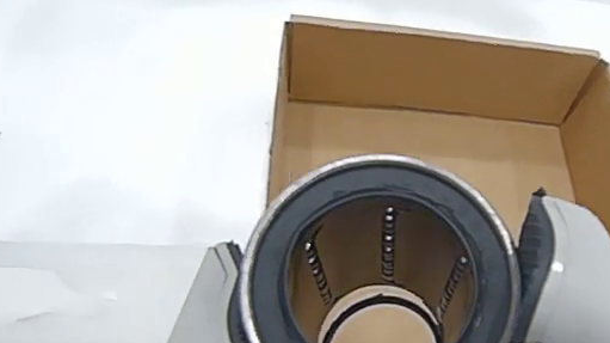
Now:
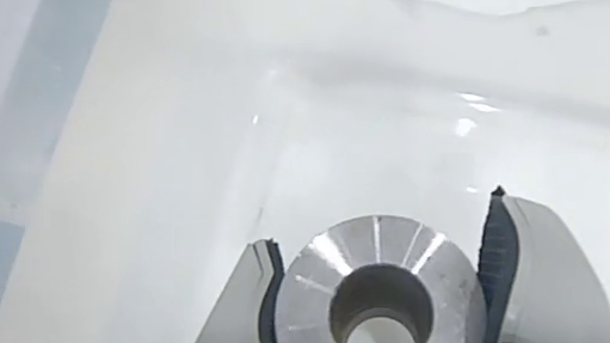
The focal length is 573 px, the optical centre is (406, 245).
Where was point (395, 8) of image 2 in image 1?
out of view
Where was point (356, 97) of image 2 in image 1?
out of view
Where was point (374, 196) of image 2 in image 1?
out of view
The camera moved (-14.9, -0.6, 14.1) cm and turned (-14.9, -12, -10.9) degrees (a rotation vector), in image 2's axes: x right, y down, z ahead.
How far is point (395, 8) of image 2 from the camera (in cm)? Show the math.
Same point in image 1: out of view, so can't triangulate
Depth ≈ 15.1 cm
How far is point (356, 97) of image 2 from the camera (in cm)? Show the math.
Same point in image 1: out of view, so can't triangulate
Depth ≈ 17.8 cm
